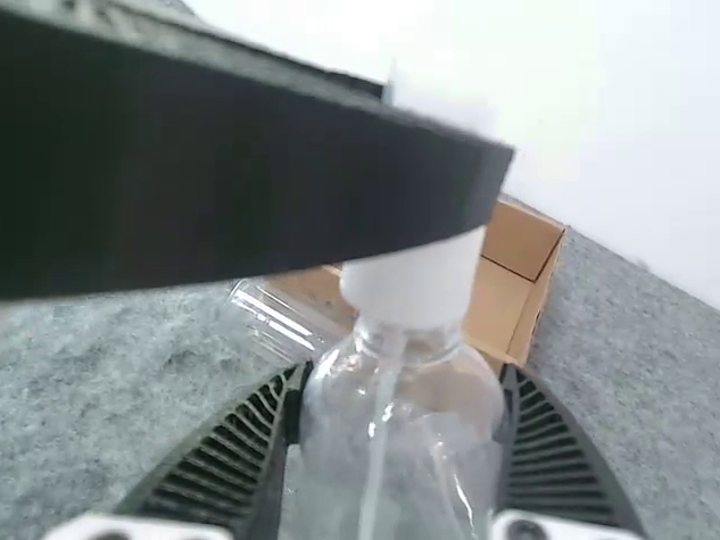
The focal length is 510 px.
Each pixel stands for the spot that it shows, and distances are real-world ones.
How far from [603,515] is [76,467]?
237 millimetres

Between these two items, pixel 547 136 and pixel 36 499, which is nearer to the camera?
pixel 36 499

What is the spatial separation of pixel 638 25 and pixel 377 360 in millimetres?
423

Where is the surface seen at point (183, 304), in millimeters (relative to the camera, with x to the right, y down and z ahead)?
(-110, 21, 323)

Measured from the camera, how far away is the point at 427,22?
50.0 cm

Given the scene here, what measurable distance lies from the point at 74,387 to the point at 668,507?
1.100ft

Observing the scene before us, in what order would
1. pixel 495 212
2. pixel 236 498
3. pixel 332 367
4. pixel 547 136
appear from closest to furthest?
1. pixel 236 498
2. pixel 332 367
3. pixel 495 212
4. pixel 547 136

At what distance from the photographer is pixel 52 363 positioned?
0.903ft

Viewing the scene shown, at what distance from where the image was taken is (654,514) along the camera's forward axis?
288mm

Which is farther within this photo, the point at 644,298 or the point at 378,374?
the point at 644,298

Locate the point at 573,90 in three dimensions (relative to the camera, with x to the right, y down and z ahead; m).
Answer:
(0.188, -0.158, 0.448)

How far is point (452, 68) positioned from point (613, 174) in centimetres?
18.4

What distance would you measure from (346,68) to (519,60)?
199mm

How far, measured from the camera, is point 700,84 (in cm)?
39.2

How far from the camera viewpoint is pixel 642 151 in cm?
43.8

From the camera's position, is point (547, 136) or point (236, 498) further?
point (547, 136)

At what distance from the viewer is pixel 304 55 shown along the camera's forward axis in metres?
0.605

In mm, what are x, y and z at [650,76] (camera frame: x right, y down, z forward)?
(234, -156, 410)

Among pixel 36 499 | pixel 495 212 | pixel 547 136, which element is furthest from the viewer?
pixel 547 136

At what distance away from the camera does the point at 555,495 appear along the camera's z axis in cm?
8.5

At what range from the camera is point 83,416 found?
0.844ft

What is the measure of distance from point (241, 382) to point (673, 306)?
377 mm

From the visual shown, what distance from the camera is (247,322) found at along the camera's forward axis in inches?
12.69
